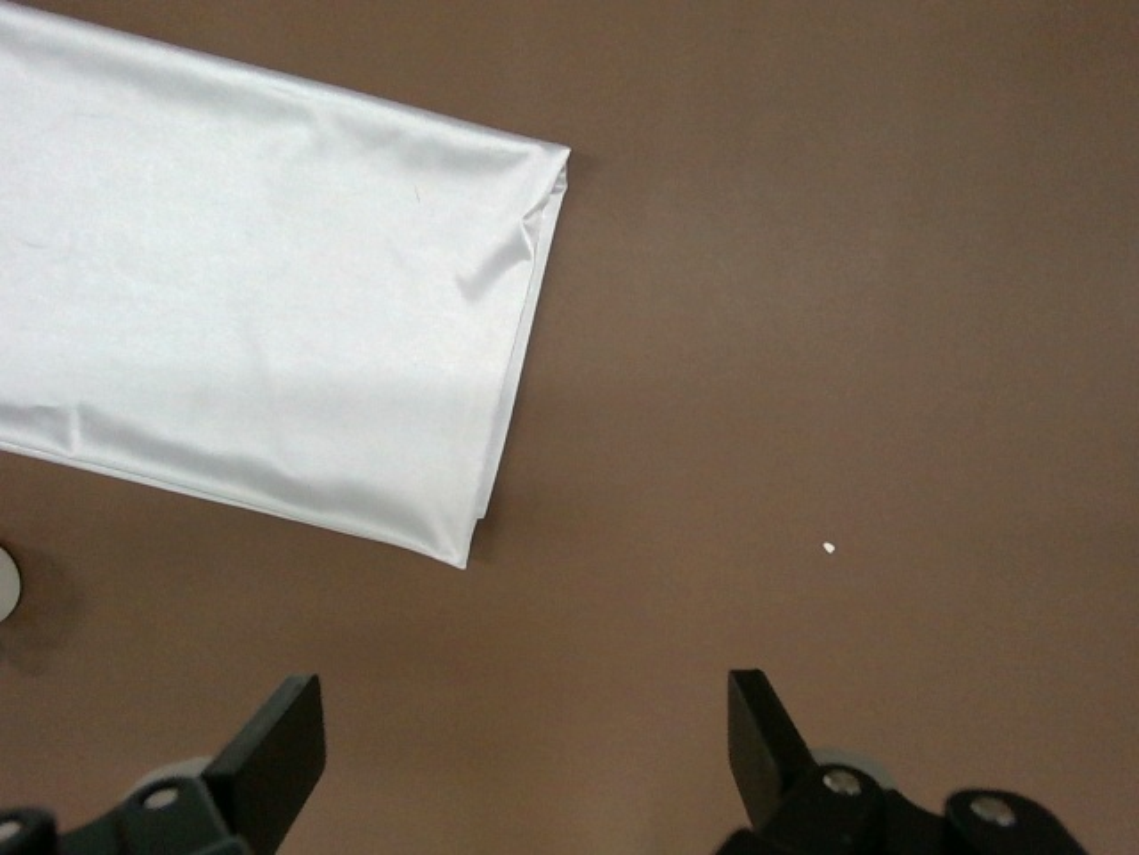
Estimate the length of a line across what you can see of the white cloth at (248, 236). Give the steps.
Actual size ≈ 34.5 cm
Edge pixels: (183, 491), (289, 77)
Size in the image = √((289 - 183)² + (491 - 77)²) = 427 px
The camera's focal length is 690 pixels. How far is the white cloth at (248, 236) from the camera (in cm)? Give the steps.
Depth = focal length · actual size / size in the image = 690 · 34.5 / 427 = 55.7 cm
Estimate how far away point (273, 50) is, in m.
0.533
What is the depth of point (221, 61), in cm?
53.0
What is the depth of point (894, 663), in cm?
59.9
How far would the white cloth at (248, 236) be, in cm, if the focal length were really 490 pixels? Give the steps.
Depth = focal length · actual size / size in the image = 490 · 34.5 / 427 = 39.6 cm
